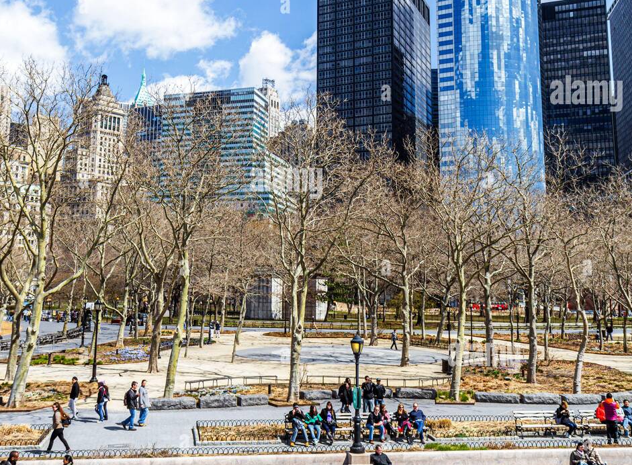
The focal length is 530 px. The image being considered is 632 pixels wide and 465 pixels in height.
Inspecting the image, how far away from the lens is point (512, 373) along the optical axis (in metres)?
29.4

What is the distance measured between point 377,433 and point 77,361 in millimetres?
21678

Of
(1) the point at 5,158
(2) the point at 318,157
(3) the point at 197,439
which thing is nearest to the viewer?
(3) the point at 197,439

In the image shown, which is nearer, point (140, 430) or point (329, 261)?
point (140, 430)

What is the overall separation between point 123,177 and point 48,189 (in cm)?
486

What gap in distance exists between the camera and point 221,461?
1277 cm

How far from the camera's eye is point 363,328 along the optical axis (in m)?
50.8

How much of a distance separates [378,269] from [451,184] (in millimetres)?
16080

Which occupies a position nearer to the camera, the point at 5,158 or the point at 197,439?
the point at 197,439

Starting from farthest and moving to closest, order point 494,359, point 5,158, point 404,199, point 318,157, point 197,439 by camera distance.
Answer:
point 404,199, point 494,359, point 318,157, point 5,158, point 197,439

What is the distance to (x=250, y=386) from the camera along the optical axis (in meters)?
24.7

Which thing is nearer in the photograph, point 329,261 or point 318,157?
point 318,157

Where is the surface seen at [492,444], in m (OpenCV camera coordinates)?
(4.83, 5.81, 15.17)

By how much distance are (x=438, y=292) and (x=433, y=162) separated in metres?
25.3

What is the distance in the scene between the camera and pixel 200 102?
22495mm

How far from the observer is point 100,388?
1795cm

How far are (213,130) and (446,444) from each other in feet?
49.9

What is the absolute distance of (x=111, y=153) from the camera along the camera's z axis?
2641cm

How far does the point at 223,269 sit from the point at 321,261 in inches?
1054

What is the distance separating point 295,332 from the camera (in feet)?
73.8

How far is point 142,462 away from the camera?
1215cm

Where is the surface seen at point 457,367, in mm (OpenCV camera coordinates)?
(5854, 5600, 22723)

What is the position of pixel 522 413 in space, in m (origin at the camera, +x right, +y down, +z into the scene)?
(6.61, 5.79, 17.73)
